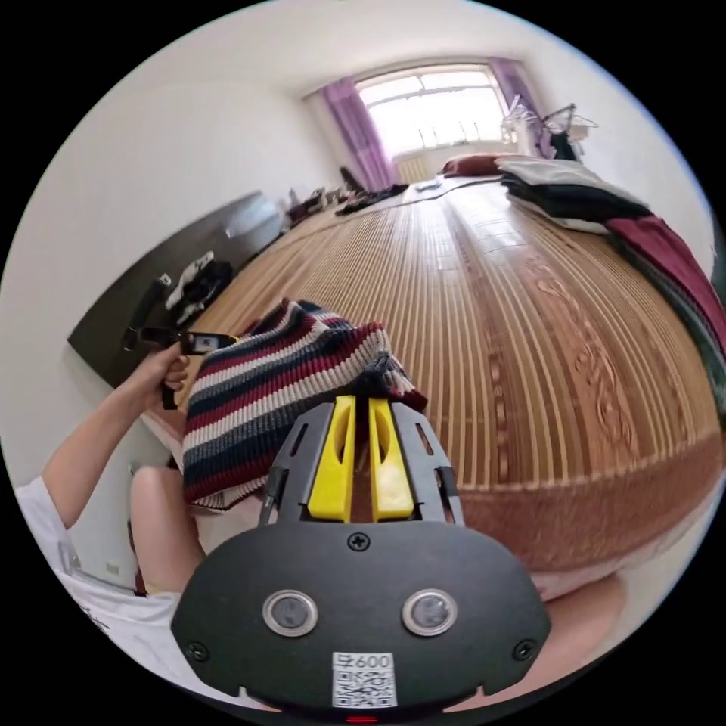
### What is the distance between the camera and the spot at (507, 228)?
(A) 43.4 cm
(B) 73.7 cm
(A)

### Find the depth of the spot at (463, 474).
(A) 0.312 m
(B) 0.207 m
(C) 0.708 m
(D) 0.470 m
(B)

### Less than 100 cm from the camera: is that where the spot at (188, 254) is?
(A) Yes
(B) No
(B)

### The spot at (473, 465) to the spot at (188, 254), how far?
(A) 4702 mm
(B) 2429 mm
(B)

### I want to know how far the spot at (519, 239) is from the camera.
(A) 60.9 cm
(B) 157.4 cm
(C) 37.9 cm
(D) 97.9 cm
(C)

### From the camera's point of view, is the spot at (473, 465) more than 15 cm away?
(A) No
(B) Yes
(B)

